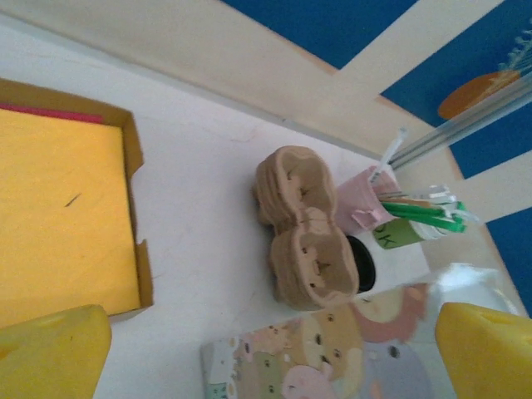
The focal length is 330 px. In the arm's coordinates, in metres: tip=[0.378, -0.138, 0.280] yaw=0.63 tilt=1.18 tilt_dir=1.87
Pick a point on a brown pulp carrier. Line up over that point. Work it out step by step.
Brown pulp carrier: pixel (303, 228)
Spot straight below the gripper: (70, 389)
Error right in the picture ~ 0.196 m
Error up in the picture ~ 0.184 m
Picture right, in the arm's axes = (cos(yaw), sin(yaw)) = (cos(0.63), sin(0.63)) = (0.808, 0.589)
Picture up, in the arm's axes = (-sin(yaw), cos(yaw)) = (-0.589, 0.808)
Move = error right * picture right + error up * picture up = 0.196 * (0.808, 0.589) + 0.184 * (-0.589, 0.808) = (0.050, 0.264) m
Target = tip + move = (0.378, -0.138) + (0.050, 0.264) = (0.428, 0.126) m
Distance to move = sqrt(0.050**2 + 0.264**2) = 0.269 m
Lined up before the move (within 0.02 m)? 0.269 >= 0.02, so no
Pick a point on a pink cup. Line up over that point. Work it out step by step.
Pink cup: pixel (364, 195)
Spot straight below the gripper: (70, 389)
Error right in the picture ~ 0.299 m
Error up in the picture ~ 0.263 m
Picture right, in the arm's axes = (cos(yaw), sin(yaw)) = (cos(0.63), sin(0.63)) = (0.808, 0.589)
Picture up, in the arm's axes = (-sin(yaw), cos(yaw)) = (-0.589, 0.808)
Move = error right * picture right + error up * picture up = 0.299 * (0.808, 0.589) + 0.263 * (-0.589, 0.808) = (0.087, 0.389) m
Target = tip + move = (0.378, -0.138) + (0.087, 0.389) = (0.465, 0.251) m
Distance to move = sqrt(0.087**2 + 0.389**2) = 0.399 m
Lined up before the move (within 0.02 m)? 0.399 >= 0.02, so no
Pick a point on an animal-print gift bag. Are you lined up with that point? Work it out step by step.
Animal-print gift bag: pixel (349, 354)
Spot straight below the gripper: (70, 389)
Error right in the picture ~ 0.111 m
Error up in the picture ~ 0.012 m
Picture right, in the arm's axes = (cos(yaw), sin(yaw)) = (cos(0.63), sin(0.63)) = (0.808, 0.589)
Picture up, in the arm's axes = (-sin(yaw), cos(yaw)) = (-0.589, 0.808)
Move = error right * picture right + error up * picture up = 0.111 * (0.808, 0.589) + 0.012 * (-0.589, 0.808) = (0.083, 0.075) m
Target = tip + move = (0.378, -0.138) + (0.083, 0.075) = (0.461, -0.063) m
Distance to move = sqrt(0.083**2 + 0.075**2) = 0.112 m
Lined up (within 0.02 m)? 0.112 >= 0.02, so no
